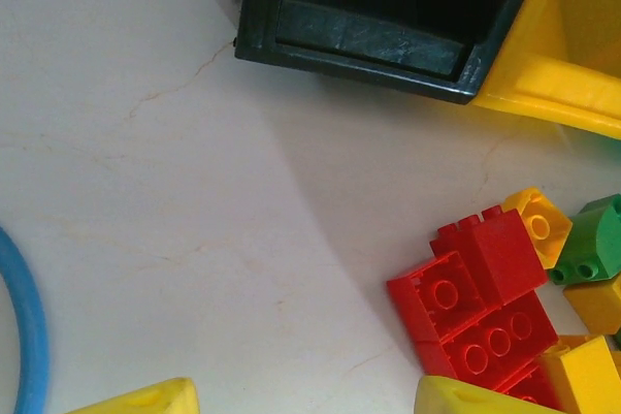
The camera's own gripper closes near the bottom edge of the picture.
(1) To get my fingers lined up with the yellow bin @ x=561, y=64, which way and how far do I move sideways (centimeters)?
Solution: The lateral move that lines the hand up with the yellow bin @ x=561, y=64 is 13.0 cm to the right.
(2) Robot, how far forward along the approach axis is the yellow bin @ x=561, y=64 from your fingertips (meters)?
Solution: The forward offset of the yellow bin @ x=561, y=64 from the gripper's fingertips along the gripper's axis is 0.155 m.
